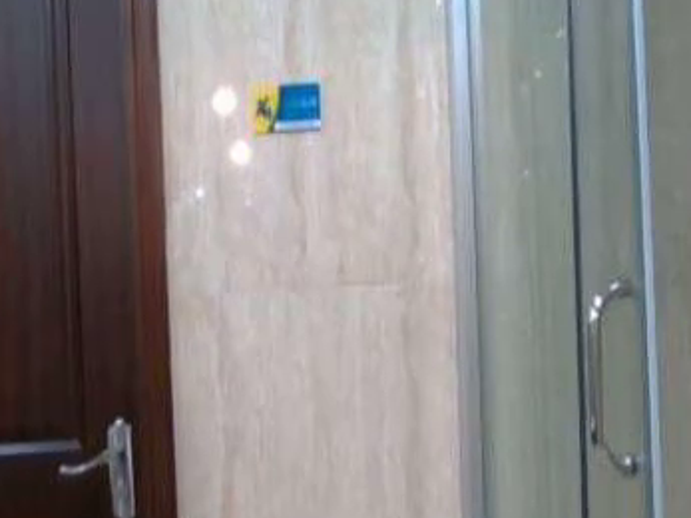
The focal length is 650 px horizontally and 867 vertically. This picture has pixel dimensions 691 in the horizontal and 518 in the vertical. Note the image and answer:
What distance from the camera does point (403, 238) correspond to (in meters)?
1.193

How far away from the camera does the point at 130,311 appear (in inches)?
47.39

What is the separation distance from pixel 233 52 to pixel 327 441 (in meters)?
0.547

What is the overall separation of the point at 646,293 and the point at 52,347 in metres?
0.996

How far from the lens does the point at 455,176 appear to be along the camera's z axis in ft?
3.947

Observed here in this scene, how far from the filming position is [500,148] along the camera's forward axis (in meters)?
1.179

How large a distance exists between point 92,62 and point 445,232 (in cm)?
70.7

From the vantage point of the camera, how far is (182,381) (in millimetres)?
1117

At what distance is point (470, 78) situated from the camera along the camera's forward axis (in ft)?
3.920

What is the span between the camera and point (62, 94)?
47.78 inches

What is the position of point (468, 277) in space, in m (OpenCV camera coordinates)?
(0.215, 0.026, 1.171)

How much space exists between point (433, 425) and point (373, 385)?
122 mm

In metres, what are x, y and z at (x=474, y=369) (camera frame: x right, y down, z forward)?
(0.226, 0.147, 1.161)

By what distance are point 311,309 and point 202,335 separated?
0.651ft

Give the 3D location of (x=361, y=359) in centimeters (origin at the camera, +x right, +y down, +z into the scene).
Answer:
(2.7, 13.6, 116.7)

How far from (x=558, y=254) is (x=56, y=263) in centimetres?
88.5

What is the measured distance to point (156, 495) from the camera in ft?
3.553

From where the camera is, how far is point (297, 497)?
113.4cm
